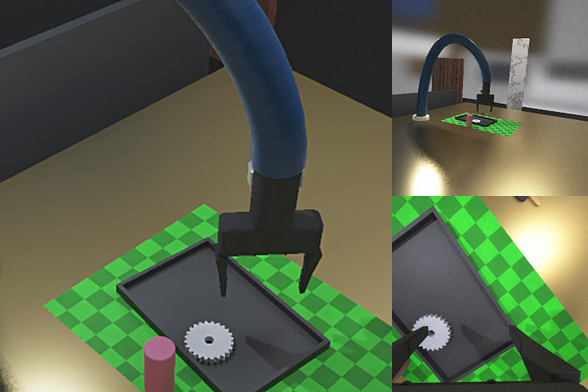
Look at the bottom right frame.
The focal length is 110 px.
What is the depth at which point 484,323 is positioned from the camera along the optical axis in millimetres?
173

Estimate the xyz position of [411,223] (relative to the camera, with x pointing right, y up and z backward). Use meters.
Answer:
(-0.100, 0.090, -0.134)

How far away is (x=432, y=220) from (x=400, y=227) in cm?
4.6

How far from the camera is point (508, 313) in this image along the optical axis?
0.177 m

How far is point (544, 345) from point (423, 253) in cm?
23.5

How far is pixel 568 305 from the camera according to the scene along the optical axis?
0.183 metres

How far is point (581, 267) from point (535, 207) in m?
0.109

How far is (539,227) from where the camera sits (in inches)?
6.38

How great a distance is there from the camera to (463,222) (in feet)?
0.498

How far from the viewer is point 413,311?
0.161 m

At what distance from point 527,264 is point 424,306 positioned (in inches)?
6.52

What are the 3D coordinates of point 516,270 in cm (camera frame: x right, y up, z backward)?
(3.9, 3.5, -16.8)

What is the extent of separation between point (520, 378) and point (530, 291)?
152mm

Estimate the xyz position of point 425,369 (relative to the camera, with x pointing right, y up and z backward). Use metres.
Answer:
(-0.109, -0.127, -0.179)

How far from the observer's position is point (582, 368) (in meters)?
0.202

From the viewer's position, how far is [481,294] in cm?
16.6

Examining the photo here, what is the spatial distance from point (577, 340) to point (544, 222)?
19.2cm

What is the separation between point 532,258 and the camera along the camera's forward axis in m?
0.168
